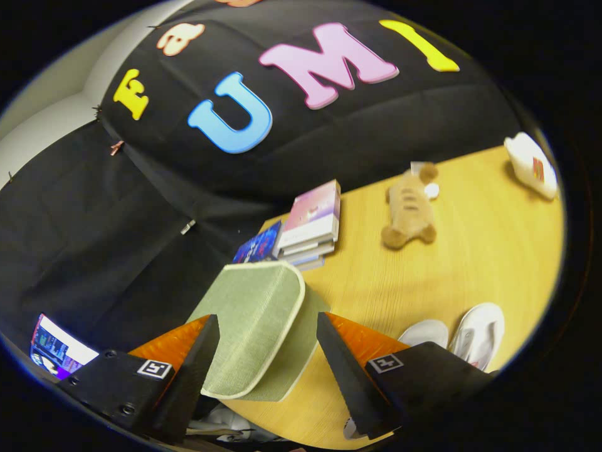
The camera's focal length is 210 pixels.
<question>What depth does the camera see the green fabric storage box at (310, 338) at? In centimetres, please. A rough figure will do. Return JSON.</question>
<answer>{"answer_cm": 32}</answer>
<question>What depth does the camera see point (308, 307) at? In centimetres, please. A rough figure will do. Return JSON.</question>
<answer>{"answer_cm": 34}</answer>
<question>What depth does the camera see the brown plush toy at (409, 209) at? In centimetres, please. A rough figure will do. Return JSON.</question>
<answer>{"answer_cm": 40}</answer>
